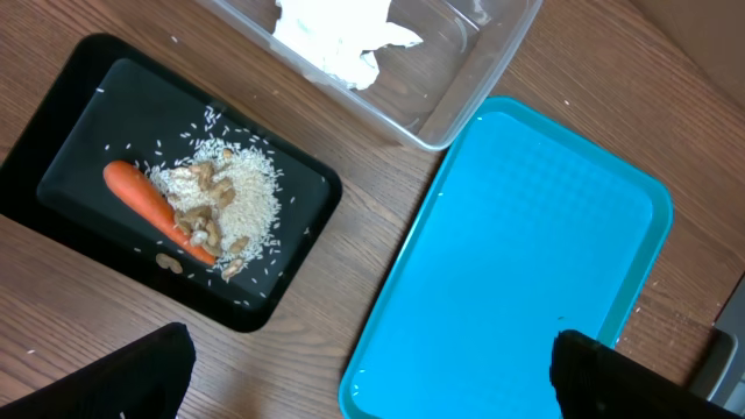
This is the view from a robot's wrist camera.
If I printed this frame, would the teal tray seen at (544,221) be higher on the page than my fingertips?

Yes.

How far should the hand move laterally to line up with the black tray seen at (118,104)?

Best guess: 254 mm to the left.

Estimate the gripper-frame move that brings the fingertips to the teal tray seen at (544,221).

Shift 205 mm to the right, 141 mm down and 335 mm forward.

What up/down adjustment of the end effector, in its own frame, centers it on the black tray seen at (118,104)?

Shift 4 mm up to line up.

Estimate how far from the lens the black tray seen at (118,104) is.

Approximately 369 mm.

